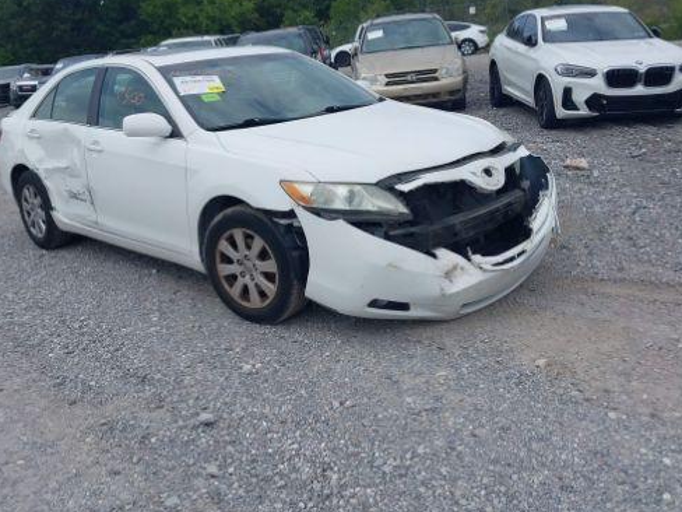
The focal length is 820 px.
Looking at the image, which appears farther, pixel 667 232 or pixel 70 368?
pixel 667 232

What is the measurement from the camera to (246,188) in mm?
4740

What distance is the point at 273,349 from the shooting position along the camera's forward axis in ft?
15.2

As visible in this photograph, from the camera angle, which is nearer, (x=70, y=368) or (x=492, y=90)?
(x=70, y=368)

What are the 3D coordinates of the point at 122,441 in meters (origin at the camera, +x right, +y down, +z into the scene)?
(-1.01, 0.86, 3.81)

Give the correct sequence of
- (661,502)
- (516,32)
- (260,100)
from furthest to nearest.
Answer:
(516,32)
(260,100)
(661,502)

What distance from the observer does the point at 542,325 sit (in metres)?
4.73

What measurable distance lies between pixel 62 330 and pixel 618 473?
3.45 metres

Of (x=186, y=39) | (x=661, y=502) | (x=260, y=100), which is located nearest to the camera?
(x=661, y=502)

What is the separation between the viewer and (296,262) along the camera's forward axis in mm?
4588

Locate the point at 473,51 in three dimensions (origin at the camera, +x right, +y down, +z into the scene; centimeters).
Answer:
(490, -761, 3063)

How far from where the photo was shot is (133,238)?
5761 millimetres

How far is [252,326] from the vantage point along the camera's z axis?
4.97 meters

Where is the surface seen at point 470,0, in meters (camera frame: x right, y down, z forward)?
(6.73, -13.29, 42.83)

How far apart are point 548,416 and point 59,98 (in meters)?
4.70

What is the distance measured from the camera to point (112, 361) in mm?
4674

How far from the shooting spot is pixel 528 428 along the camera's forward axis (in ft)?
12.0

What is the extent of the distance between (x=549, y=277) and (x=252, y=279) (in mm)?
1996

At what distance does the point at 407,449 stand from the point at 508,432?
0.45 m

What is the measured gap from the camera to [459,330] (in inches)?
185

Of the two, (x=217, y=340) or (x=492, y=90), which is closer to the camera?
(x=217, y=340)

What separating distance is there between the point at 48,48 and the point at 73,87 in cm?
5406

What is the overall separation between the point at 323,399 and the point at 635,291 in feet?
7.43
